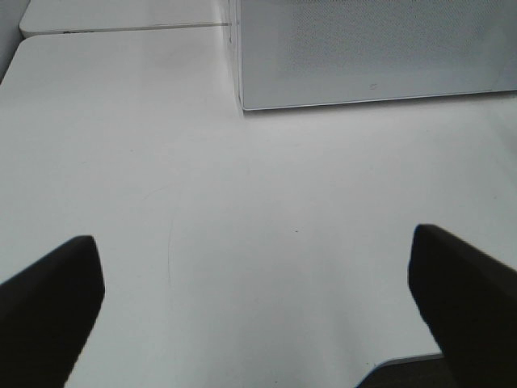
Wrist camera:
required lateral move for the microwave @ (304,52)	right
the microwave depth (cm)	48.8
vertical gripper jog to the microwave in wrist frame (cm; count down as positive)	-4.0
